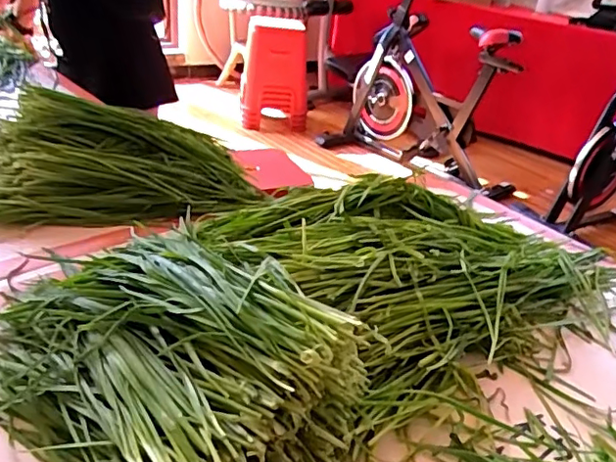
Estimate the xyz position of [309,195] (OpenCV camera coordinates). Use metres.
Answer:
(0.003, -0.041, 0.647)

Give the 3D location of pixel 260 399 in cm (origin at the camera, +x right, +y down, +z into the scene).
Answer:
(-2.9, 10.6, 35.5)

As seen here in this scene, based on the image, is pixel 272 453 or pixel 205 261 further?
pixel 205 261

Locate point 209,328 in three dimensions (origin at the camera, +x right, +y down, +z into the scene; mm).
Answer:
(-67, 67, 392)

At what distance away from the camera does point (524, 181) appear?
2.644 metres

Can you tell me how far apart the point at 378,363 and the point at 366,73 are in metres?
2.470

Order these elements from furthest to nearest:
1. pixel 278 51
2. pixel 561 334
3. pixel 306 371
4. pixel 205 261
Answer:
pixel 278 51
pixel 561 334
pixel 205 261
pixel 306 371

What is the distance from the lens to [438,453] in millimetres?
428

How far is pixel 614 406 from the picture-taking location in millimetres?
482

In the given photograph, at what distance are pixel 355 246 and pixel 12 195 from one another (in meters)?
0.399

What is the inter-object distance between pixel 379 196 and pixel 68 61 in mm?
1052

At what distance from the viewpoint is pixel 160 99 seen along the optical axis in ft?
4.409

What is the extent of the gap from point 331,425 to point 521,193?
243.7 centimetres

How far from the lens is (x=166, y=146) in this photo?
763 mm

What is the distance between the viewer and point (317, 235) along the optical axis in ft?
1.886

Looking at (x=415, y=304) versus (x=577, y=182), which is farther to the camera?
(x=577, y=182)

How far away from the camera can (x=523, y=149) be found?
2.737 meters

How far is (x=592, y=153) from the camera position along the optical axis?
7.007 ft

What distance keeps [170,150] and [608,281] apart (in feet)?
1.921

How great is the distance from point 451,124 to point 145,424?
2.404 meters

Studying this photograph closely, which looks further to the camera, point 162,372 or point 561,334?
point 561,334

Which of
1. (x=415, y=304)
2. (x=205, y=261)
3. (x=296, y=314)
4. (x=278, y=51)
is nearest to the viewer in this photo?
(x=296, y=314)

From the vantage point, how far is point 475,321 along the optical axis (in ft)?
1.733
